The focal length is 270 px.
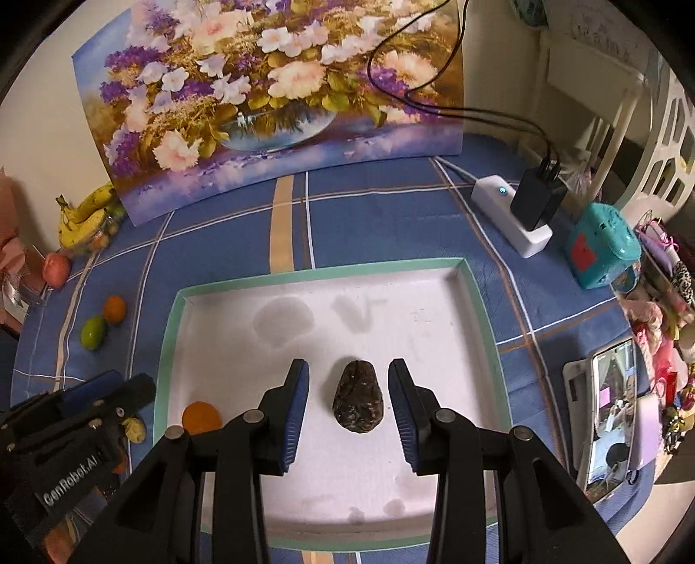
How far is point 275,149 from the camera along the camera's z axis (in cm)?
33.0

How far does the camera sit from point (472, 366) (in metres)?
0.207

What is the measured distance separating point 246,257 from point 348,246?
0.115 metres

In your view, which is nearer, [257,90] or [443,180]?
[257,90]

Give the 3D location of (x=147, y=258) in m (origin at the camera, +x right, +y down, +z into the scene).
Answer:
(-0.293, -0.058, 0.310)

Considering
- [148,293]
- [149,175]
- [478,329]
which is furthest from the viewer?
[149,175]

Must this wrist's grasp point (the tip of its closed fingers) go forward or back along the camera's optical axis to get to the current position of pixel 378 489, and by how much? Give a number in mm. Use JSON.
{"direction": "forward", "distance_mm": 37}

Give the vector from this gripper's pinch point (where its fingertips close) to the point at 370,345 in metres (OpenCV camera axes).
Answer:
(0.020, 0.004, 0.098)

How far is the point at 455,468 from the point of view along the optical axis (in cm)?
5.3

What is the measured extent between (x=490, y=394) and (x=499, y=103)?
512 mm

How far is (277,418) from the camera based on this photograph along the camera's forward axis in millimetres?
77

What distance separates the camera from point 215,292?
24.8cm

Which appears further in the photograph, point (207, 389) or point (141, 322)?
point (141, 322)

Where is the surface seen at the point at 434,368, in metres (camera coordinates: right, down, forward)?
(0.074, 0.060, 0.211)

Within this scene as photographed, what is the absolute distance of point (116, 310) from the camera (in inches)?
9.93

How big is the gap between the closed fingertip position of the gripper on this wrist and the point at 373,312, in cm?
11.8

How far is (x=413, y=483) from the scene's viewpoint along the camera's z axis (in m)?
0.166

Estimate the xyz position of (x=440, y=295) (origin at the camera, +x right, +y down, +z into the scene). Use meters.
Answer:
(0.090, -0.003, 0.244)

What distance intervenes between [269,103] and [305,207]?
6.40 inches

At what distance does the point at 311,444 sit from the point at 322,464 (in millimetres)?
19

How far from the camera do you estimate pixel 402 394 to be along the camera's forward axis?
0.090 meters

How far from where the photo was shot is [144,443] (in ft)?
0.620

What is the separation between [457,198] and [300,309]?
0.804 feet

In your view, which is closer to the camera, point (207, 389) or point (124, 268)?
point (207, 389)

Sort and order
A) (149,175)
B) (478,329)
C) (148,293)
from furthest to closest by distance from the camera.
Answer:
(149,175) > (148,293) > (478,329)

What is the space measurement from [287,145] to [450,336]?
32.6cm

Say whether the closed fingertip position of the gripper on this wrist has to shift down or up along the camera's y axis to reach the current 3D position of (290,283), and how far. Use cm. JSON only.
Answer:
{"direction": "up", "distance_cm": 5.0}
